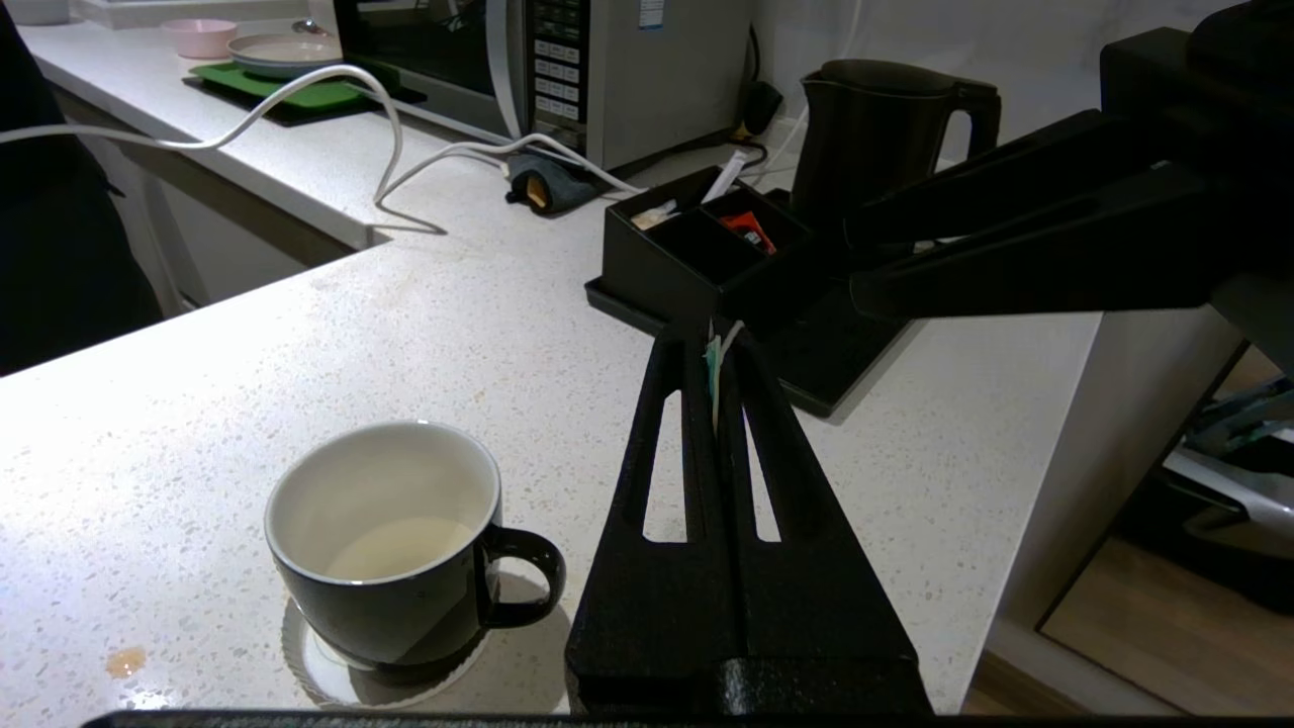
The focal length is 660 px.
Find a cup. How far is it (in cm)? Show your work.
Position in the image: (388, 539)
Edge pixels: (346, 433), (470, 653)
Size in pixels = sqrt((470 - 346)^2 + (653 - 433)^2) = 253 px
Real size ≈ 11.2 cm
Distance = focal length * real size / size in pixels = 660 * 11.2 / 253 = 29.2 cm
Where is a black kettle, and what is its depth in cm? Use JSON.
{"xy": [883, 104], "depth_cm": 55.1}
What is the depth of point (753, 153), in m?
0.936
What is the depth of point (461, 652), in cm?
29.1
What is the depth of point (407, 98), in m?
0.902
